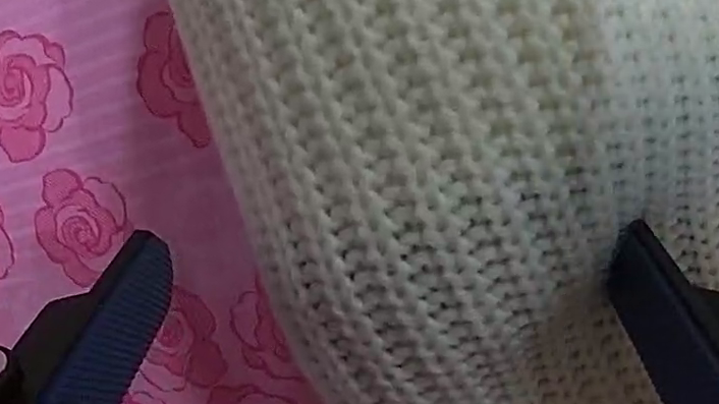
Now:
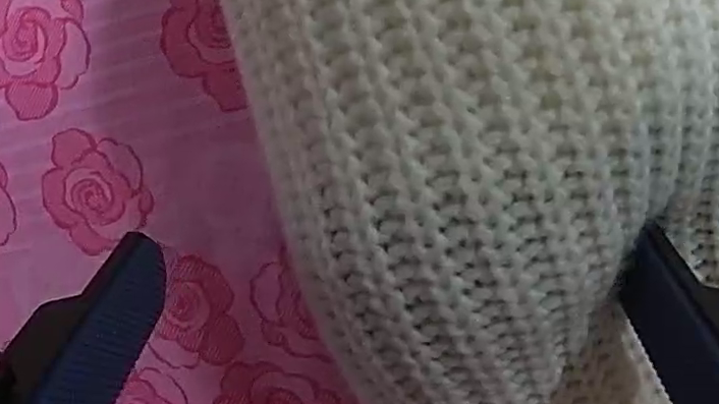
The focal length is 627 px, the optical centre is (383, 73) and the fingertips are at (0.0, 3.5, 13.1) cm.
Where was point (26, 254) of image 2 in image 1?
[24, 287]
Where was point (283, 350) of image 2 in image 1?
[263, 373]
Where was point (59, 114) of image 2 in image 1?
[47, 155]
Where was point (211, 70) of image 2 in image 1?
[184, 110]
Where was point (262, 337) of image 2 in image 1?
[243, 361]
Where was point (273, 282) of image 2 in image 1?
[251, 309]
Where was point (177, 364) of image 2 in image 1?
[166, 387]
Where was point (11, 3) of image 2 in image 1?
out of view
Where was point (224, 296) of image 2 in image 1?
[206, 323]
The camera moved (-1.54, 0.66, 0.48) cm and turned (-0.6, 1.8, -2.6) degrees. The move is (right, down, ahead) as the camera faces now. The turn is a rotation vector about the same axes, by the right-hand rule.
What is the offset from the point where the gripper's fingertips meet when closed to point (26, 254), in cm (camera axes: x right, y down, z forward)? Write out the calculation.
In image 1: (24, 287)
Lens distortion: too large to triangulate
Depth by eye ≈ 15.3 cm
Right of the camera ≈ -10.2 cm
Down from the camera ≈ 5.2 cm
From the fingertips = (right, down, depth) - fingertips = (-10.2, 5.2, 15.3) - (0.0, 3.5, 13.1) = (-10.2, 1.7, 2.2) cm
Between the fingers? no
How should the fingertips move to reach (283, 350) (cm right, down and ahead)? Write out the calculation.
In image 1: (263, 373)
Lens distortion: too large to triangulate
Depth by eye ≈ 15.1 cm
Right of the camera ≈ -2.6 cm
Down from the camera ≈ 7.3 cm
From the fingertips = (right, down, depth) - fingertips = (-2.6, 7.3, 15.1) - (0.0, 3.5, 13.1) = (-2.6, 3.8, 2.0) cm
Between the fingers? no
